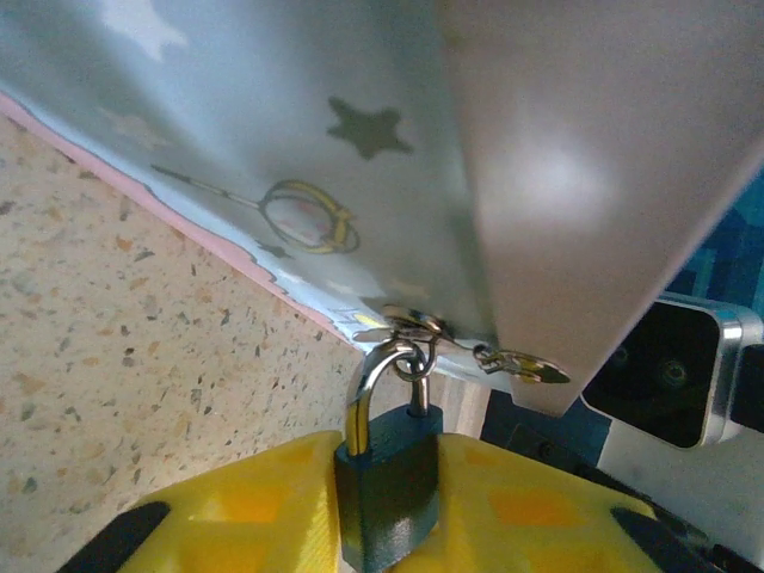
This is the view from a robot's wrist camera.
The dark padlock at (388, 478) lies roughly 0.8 cm from the fingertips.
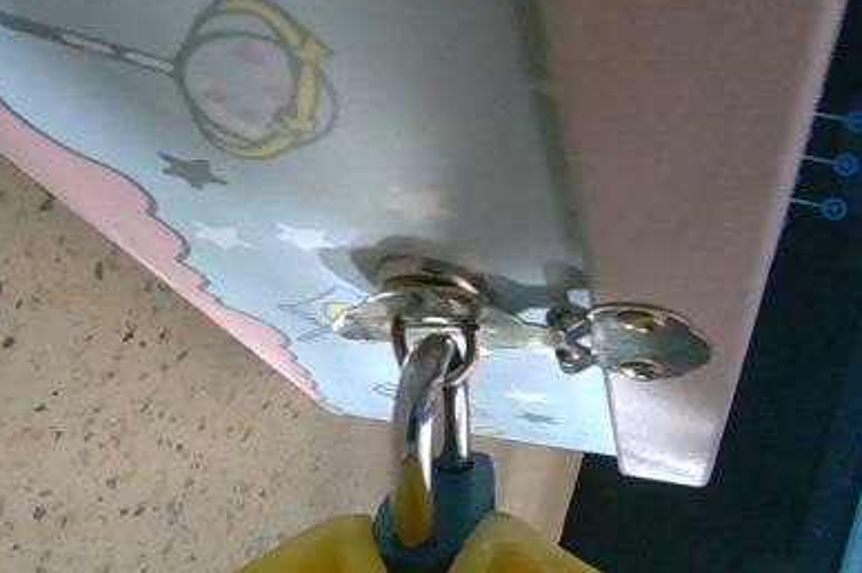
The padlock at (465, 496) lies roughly 1.0 cm from the fingertips.
